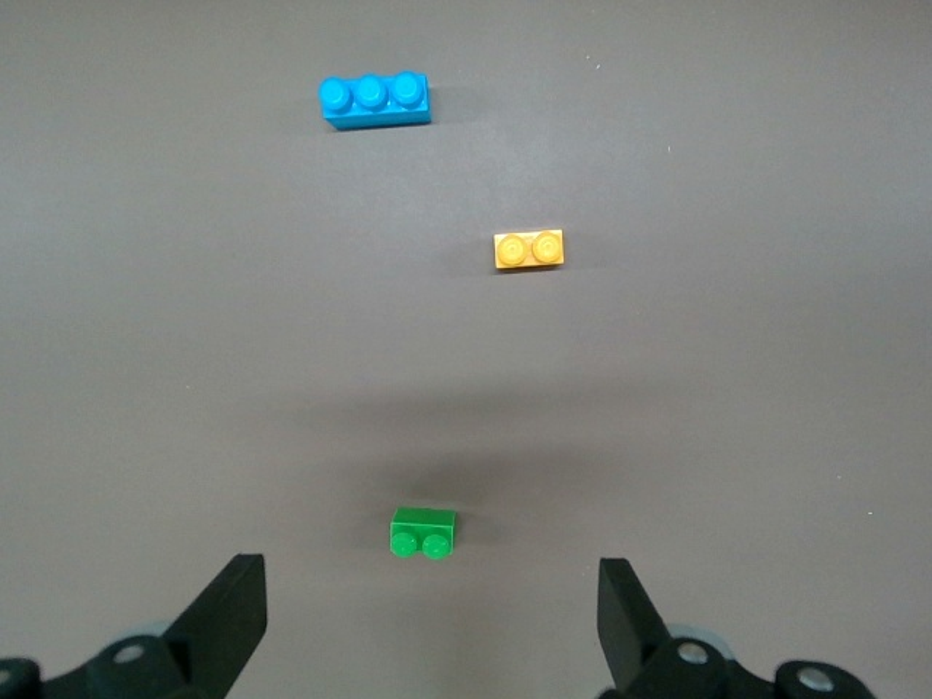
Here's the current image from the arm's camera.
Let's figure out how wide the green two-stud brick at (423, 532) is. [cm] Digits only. 4.6
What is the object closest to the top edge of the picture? A blue toy brick
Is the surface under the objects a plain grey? Yes, it's plain grey.
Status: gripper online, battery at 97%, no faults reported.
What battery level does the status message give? 97%
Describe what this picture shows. Three toy building bricks, one blue, one yellow and one green, lie spread out on a plain grey surface, with two black gripper fingers at the bottom corners.
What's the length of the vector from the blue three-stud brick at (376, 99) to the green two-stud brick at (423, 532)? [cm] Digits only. 41.1
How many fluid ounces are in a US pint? There are 16 US fluid ounces in a US pint.
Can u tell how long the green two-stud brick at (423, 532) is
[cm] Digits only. 6.6
